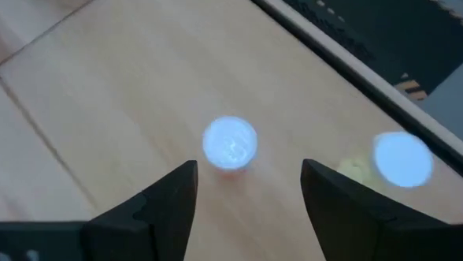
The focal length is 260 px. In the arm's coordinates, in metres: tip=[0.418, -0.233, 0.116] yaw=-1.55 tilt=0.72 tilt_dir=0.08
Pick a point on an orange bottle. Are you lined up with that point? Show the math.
Orange bottle: pixel (230, 145)
Where the gripper would land if it went straight down: (247, 191)
Offset right in the image ≈ -0.009 m
Offset up in the image ≈ 0.013 m
Image right, in the arm's axes = (cos(yaw), sin(yaw)) = (cos(-1.55), sin(-1.55)) = (0.021, -1.000)
Image up, in the arm's axes = (-sin(yaw), cos(yaw)) = (1.000, 0.021)
Move = offset right * image right + offset up * image up = -0.009 * (0.021, -1.000) + 0.013 * (1.000, 0.021) = (0.013, 0.009) m
Goal = tip + move = (0.418, -0.233) + (0.013, 0.009) = (0.431, -0.224) m
Distance to move = sqrt(0.013^2 + 0.009^2) = 0.016 m
Lined up (within 0.02 m)? 0.016 < 0.02, so yes
